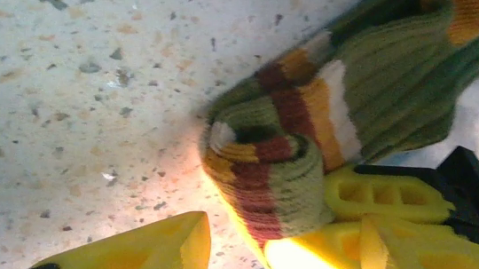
Could you tell me the side and height adjustment to line the gripper up with the olive-green sock @ (395,69)?

Move the gripper 4.0 centimeters to the right and 2.6 centimeters up.

For the striped sock @ (262,171), what's the left/right correction for the gripper?

It comes to 0.6 centimeters to the left.

From the tips of the fingers, how far forward along the approach axis is the striped sock @ (262,171)?

1.2 centimeters in the pointing direction.

Tell me the along-axis distance from the gripper's tips to the olive-green sock @ (395,69).

Close to 5.2 centimeters.

How far should the fingers shift up or down, in the wrist frame, to be in line with the striped sock @ (262,171)?

Just 1.1 centimeters up.

